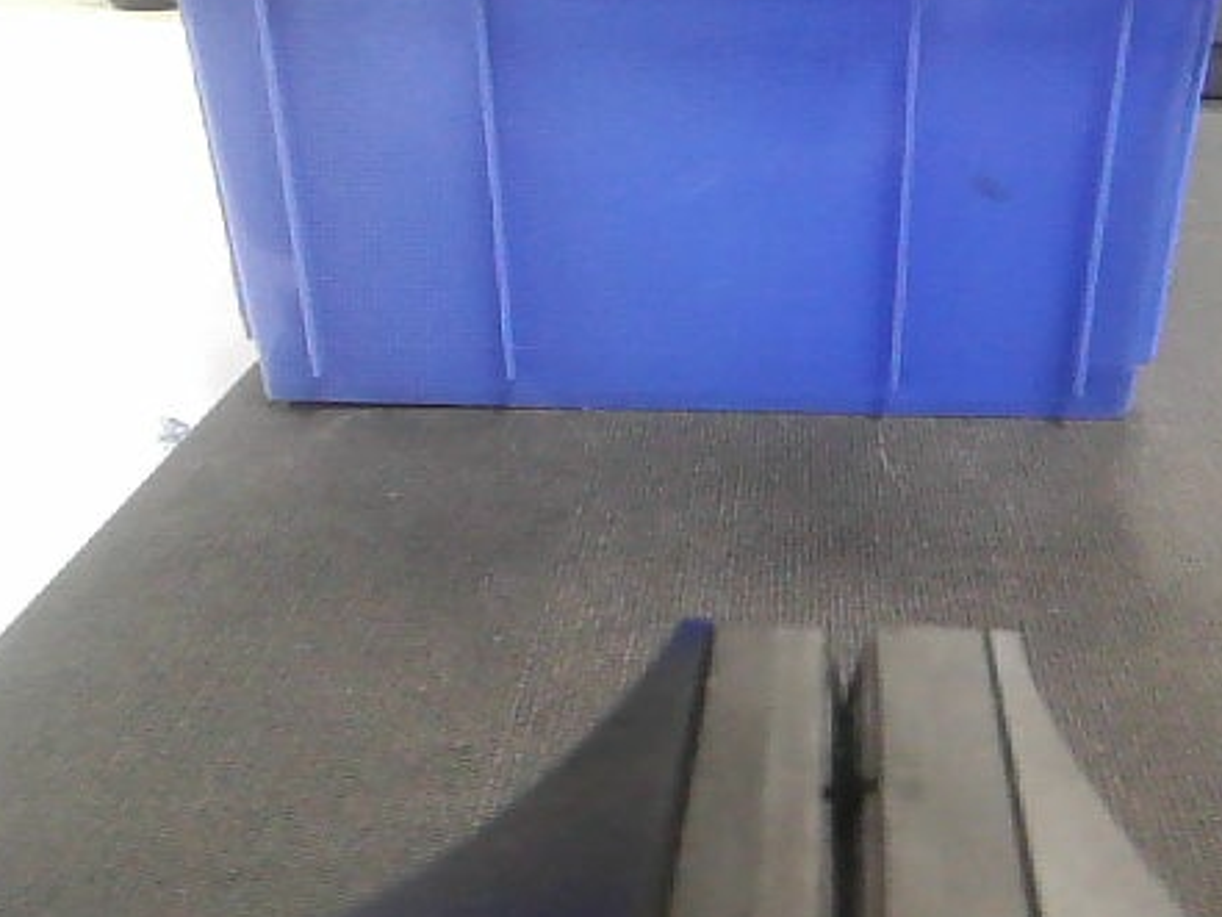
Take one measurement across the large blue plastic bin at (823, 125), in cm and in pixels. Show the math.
True size ≈ 31.8 cm
Edges: (205, 114), (1196, 133)
Size in the image = √((1196 − 205)² + (133 − 114)²) = 991 px
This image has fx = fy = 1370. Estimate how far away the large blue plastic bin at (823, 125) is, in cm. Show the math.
Distance from the camera = focal length × true size ÷ size in the image = 1370 × 31.8 ÷ 991 = 44.0 cm
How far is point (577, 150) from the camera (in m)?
0.44
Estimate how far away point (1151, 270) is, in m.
0.48
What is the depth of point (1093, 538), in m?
0.42
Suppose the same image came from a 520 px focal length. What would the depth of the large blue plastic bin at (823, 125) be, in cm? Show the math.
Distance from the camera = focal length × true size ÷ size in the image = 520 × 31.8 ÷ 991 = 16.7 cm
